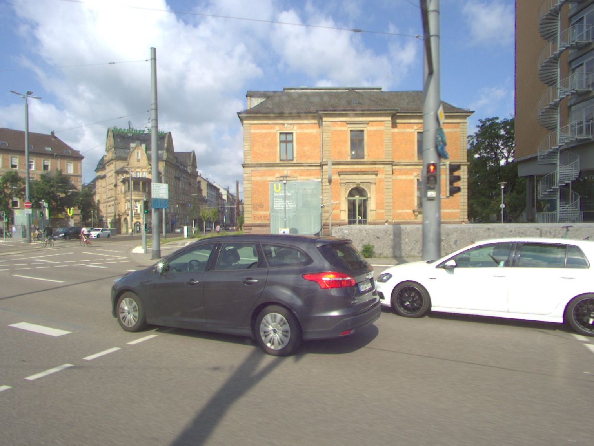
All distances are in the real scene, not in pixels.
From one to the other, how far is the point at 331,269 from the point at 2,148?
8640cm

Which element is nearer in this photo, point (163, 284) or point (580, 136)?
point (163, 284)

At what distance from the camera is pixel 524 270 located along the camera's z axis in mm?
6189

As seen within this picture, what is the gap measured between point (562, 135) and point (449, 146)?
30.3 ft

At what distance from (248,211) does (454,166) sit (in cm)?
1890

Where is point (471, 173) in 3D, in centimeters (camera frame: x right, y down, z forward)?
(3114, -846, 6939)

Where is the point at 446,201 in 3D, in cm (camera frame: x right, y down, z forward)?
(1344, -189, 3497)

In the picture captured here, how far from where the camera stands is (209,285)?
17.1 feet

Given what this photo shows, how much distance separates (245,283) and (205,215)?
58763mm

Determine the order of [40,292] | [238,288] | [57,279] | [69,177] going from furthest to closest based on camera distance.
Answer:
1. [69,177]
2. [57,279]
3. [40,292]
4. [238,288]

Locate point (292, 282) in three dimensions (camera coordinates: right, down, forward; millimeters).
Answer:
(-60, 700, 4734)

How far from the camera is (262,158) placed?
3453 centimetres

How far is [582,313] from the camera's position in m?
5.77

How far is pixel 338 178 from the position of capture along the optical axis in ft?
111

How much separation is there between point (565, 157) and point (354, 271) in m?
37.0

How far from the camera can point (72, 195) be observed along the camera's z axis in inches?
2804

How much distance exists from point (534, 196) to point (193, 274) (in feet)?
114

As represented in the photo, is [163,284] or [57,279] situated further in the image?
[57,279]

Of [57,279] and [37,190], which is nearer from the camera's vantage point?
[57,279]

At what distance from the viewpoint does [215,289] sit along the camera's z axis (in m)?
5.14

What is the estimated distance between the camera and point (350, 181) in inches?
1332

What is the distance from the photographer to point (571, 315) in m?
5.87

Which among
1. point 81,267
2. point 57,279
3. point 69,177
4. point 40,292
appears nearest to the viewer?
point 40,292
